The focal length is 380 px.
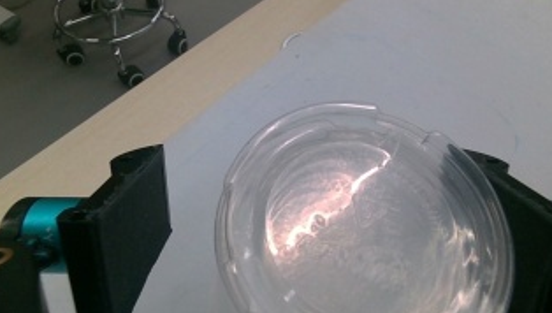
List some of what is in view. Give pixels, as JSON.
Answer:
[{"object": "round lid", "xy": [363, 245]}]

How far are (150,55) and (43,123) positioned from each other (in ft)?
1.212

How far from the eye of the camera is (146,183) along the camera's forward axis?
0.090 metres

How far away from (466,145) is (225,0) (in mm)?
1213

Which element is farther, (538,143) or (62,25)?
(62,25)

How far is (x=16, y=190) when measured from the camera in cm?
27.7

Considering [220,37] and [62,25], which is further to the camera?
[62,25]

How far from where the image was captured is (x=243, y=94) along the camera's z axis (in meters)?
0.312

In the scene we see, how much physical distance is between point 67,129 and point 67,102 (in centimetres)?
9.2

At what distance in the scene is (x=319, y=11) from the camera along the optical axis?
0.403 m

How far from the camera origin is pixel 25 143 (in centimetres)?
102.1

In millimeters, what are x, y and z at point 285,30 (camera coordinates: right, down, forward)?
(9, -126, 385)

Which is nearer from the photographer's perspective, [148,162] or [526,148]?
[148,162]

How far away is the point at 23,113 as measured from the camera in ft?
3.503

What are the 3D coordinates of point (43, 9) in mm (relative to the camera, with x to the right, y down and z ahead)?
(-790, -498, 1281)

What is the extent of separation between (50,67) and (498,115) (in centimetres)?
123.4

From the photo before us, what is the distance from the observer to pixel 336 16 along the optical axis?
367 mm

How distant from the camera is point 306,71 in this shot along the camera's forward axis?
1.079 feet
